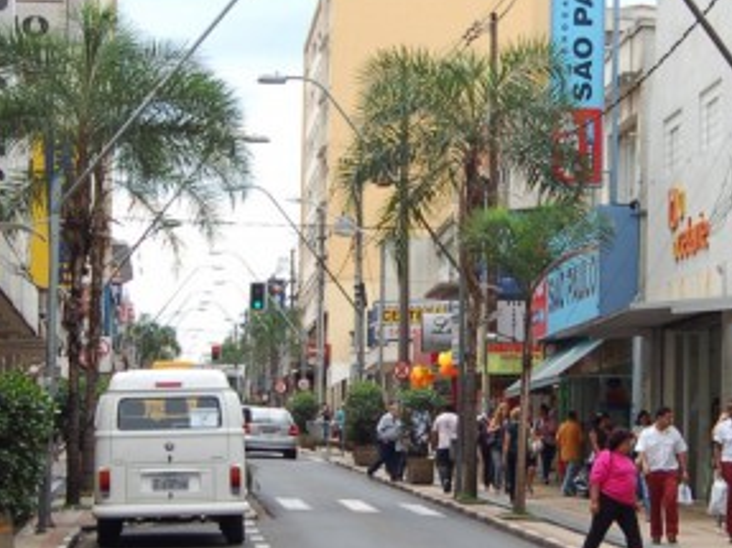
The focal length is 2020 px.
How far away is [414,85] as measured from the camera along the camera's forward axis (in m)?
37.4

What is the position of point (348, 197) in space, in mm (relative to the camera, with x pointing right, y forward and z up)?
(-344, 40306, 1518)

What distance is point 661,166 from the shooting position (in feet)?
123

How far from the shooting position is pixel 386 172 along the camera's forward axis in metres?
37.7

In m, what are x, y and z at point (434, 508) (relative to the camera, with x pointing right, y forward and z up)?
(1.25, 36.45, -4.24)

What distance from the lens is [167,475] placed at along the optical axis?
25112 mm

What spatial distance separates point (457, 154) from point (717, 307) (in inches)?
296

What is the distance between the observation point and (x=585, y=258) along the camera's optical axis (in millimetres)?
40667

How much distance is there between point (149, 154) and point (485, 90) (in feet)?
23.0

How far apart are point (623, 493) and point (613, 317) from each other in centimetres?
1632

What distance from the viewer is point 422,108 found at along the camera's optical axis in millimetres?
37403

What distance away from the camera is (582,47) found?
127 feet

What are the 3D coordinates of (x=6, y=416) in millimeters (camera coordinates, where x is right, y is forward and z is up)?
(-3818, 21764, -1523)

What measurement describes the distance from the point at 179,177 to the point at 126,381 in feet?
25.4

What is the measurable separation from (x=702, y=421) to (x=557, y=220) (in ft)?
15.4

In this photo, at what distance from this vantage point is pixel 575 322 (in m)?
41.5

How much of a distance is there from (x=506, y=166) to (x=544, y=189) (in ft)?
9.09

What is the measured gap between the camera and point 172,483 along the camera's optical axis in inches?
990
